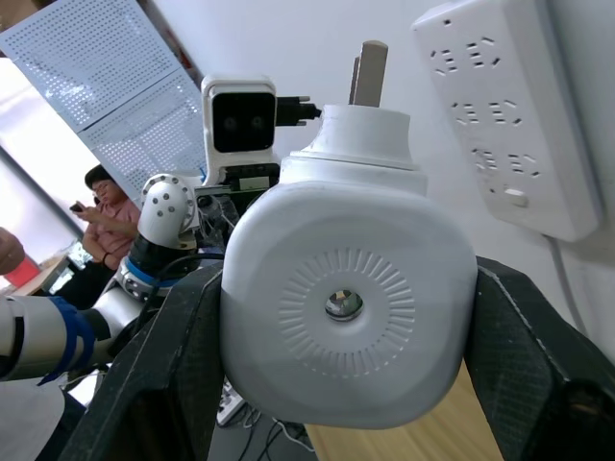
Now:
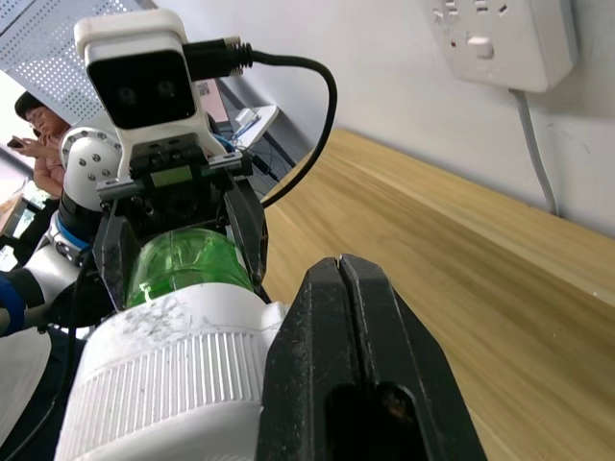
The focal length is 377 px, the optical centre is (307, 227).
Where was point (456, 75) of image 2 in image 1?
[494, 215]
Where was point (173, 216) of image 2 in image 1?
hidden
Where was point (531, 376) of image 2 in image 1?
out of view
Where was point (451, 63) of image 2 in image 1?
[489, 205]
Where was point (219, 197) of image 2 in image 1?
hidden
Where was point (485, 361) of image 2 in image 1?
out of view
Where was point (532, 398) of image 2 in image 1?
out of view
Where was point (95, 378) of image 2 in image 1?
moved
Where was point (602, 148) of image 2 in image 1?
out of view
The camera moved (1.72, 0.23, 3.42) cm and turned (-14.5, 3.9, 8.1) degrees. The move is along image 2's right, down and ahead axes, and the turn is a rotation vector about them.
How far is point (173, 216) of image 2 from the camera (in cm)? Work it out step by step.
Same point in image 1: hidden, so can't triangulate
Estimated depth ≈ 19.7 cm
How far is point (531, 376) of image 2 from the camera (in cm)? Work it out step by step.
Same point in image 1: out of view, so can't triangulate
Estimated depth ≈ 28.9 cm
